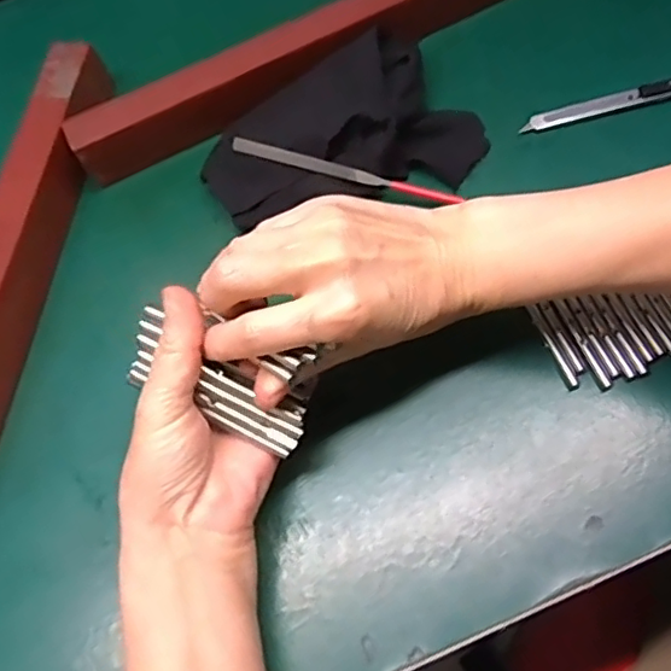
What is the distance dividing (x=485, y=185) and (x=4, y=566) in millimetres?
312

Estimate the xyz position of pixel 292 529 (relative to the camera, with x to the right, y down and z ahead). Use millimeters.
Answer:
(-19, 89, 326)

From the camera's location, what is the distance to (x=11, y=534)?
35.2 centimetres

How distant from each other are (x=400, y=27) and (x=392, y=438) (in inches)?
9.78

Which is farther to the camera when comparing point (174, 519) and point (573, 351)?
point (573, 351)

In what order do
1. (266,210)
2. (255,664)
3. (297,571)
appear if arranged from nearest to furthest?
(255,664)
(297,571)
(266,210)

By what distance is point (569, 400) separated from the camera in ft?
1.061

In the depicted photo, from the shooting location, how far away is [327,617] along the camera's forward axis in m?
0.308

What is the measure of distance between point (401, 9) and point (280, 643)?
348 millimetres

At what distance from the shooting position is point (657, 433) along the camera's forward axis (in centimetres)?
30.9

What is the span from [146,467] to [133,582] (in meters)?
0.045

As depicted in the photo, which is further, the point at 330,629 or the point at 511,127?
the point at 511,127

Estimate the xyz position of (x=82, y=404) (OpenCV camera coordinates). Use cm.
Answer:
(-13.1, 3.5, 37.7)

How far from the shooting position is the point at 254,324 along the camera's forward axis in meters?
0.268

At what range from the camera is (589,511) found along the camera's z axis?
0.302m

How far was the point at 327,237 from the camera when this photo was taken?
10.49 inches

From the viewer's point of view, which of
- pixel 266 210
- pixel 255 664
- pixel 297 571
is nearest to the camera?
pixel 255 664

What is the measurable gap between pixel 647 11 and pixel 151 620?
463mm

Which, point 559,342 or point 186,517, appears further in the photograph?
point 559,342

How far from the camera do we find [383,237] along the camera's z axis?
0.910ft

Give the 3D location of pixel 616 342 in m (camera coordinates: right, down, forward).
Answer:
(0.141, 0.003, 0.327)

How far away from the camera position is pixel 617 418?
31.5 cm

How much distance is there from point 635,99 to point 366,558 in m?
0.301
